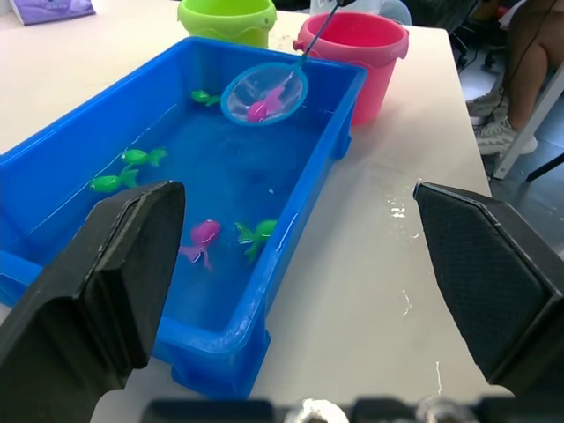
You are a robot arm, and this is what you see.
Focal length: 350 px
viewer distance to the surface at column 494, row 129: 128.2 centimetres
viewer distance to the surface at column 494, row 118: 131.2 centimetres
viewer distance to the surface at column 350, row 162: 34.2 centimetres
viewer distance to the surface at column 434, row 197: 9.1 centimetres
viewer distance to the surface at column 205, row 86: 37.6 centimetres
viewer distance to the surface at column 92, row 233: 6.3 centimetres
